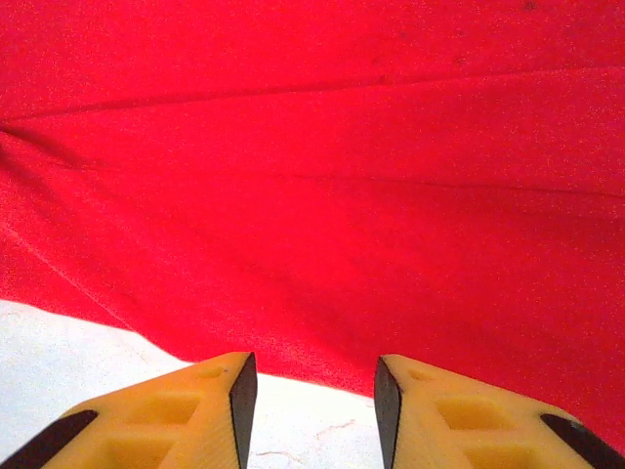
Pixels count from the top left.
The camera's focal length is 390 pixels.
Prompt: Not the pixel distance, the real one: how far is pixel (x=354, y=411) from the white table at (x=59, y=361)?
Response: 6.9 inches

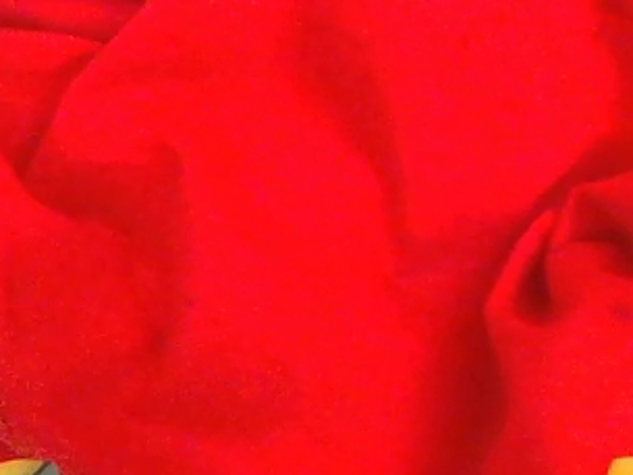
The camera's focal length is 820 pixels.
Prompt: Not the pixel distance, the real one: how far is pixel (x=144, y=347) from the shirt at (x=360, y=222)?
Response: 1.9 inches

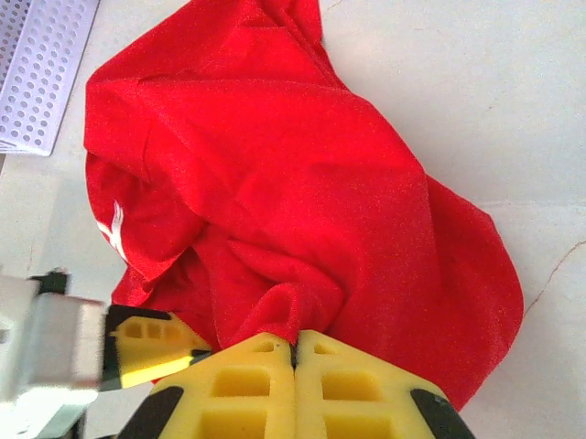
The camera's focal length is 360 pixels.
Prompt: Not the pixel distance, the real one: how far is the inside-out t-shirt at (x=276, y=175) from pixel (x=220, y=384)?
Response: 6.1 inches

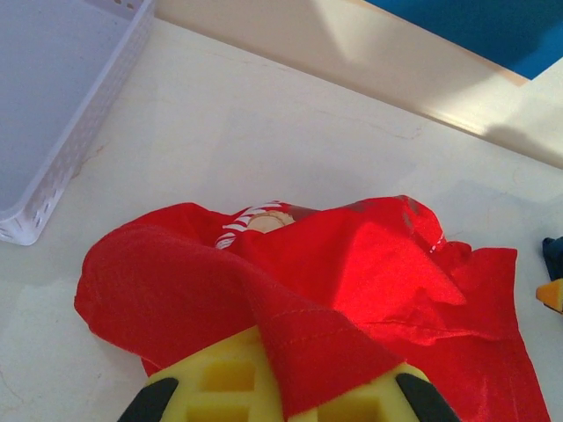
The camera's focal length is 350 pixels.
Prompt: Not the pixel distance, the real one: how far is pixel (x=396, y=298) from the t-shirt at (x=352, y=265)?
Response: 3.4 inches

